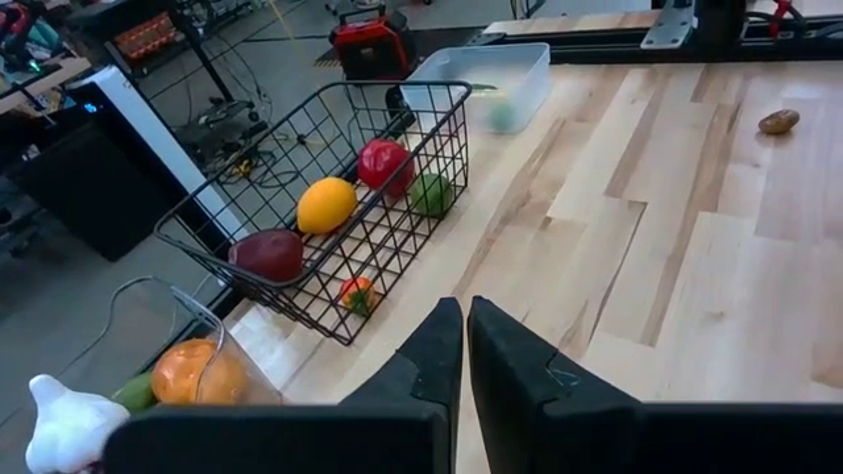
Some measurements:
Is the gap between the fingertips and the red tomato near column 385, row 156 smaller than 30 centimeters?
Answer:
no
